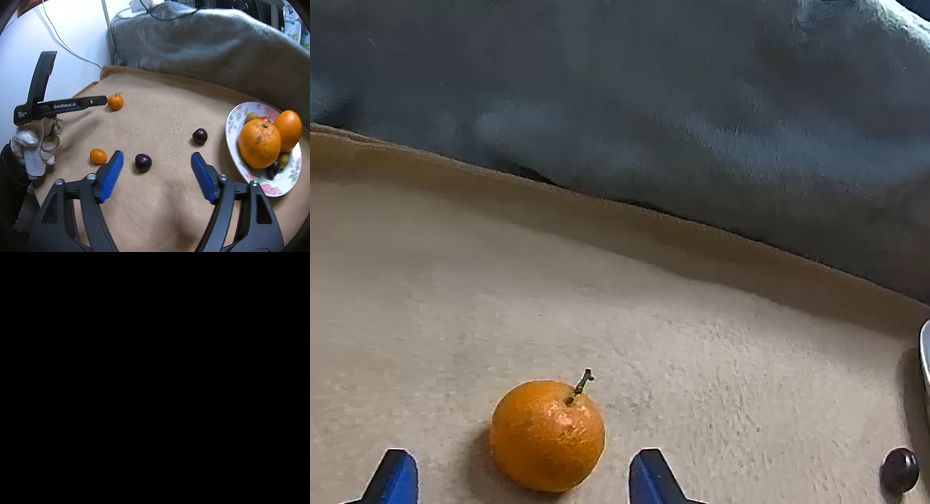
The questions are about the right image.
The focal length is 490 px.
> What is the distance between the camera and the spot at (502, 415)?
That's 0.135 metres.
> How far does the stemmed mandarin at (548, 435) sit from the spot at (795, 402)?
0.142 metres or so.
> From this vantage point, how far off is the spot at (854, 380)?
It's roughly 0.254 metres from the lens.
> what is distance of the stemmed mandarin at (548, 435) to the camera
It's about 0.129 metres away.
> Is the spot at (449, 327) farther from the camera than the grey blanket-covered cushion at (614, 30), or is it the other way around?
The grey blanket-covered cushion at (614, 30), by depth.
